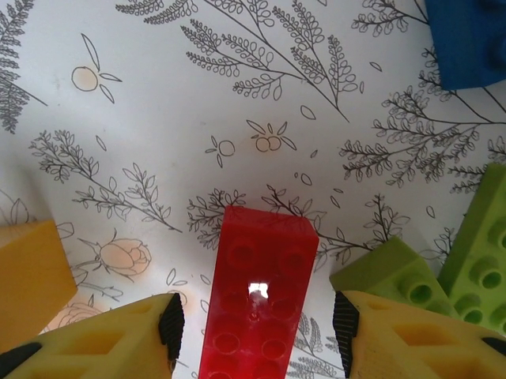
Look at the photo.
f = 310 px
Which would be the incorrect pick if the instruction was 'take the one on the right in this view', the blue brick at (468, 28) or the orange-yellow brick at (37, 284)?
the orange-yellow brick
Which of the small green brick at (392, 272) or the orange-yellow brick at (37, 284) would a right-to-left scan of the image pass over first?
the small green brick
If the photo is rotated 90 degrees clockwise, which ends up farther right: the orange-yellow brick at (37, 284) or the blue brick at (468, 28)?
the blue brick
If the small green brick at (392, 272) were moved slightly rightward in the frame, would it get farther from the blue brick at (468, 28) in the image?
no
